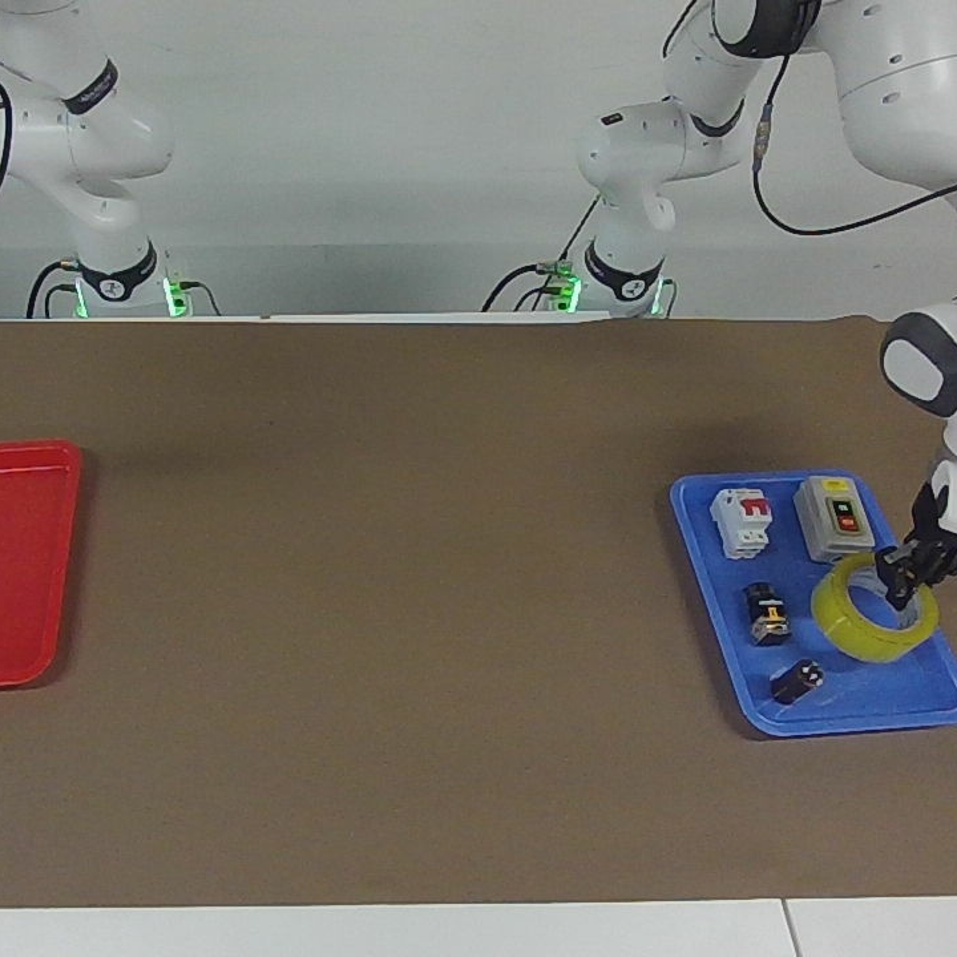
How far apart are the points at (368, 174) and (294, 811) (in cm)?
136.2
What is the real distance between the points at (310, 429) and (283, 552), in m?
0.198
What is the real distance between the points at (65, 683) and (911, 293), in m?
2.208
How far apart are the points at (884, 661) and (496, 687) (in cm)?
43.9
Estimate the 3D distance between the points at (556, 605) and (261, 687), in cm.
35.7
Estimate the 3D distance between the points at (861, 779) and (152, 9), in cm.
159.1
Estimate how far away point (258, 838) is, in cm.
81.1
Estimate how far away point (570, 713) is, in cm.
89.5
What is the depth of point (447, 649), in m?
0.937
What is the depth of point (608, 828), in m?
0.825
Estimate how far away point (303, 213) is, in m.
1.829
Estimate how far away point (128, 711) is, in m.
0.884
